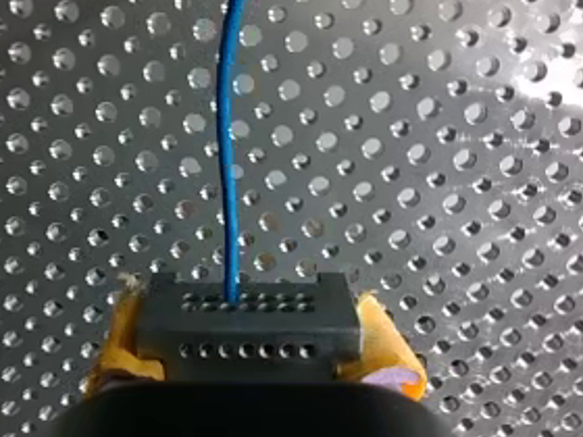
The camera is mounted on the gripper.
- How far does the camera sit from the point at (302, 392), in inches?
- 3.4 in.
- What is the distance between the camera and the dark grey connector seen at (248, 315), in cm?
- 11.8 cm.
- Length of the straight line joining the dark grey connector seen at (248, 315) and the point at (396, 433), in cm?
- 4.4 cm.
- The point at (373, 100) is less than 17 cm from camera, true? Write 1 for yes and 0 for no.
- 0
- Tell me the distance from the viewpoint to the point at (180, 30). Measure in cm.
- 26.7 cm.
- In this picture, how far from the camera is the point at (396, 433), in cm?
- 8.0 cm.
